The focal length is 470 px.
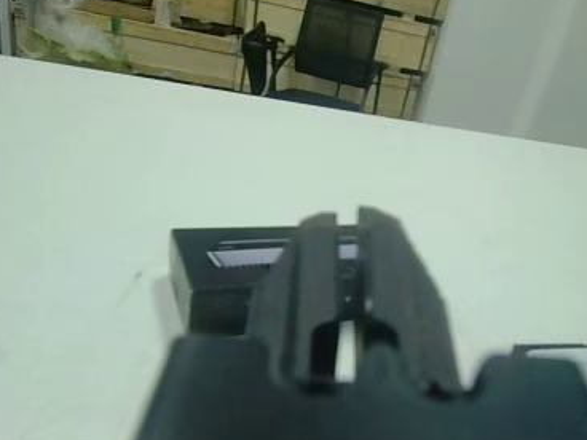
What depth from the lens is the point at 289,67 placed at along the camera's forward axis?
8.526ft

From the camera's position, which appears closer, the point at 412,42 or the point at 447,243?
the point at 447,243

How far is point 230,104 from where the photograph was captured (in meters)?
0.597

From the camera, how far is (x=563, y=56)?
260.5cm

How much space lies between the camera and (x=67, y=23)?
262.6cm

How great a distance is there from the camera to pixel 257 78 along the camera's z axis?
2344mm

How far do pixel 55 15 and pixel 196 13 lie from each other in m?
0.705

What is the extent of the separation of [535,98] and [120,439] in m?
3.045

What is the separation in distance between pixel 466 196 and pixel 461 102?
8.316 ft

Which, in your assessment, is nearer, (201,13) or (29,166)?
(29,166)

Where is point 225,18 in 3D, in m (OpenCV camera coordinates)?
(-0.371, -1.127, 2.804)

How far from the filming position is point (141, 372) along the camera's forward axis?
0.174 m

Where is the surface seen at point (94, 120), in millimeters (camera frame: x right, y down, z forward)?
(-174, -87, 447)

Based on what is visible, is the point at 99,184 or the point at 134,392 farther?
the point at 99,184

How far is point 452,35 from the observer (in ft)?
8.530

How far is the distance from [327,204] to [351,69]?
2226 millimetres

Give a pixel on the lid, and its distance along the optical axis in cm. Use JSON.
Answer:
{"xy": [220, 259], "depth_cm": 20.8}

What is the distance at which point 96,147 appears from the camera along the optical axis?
1.256 ft
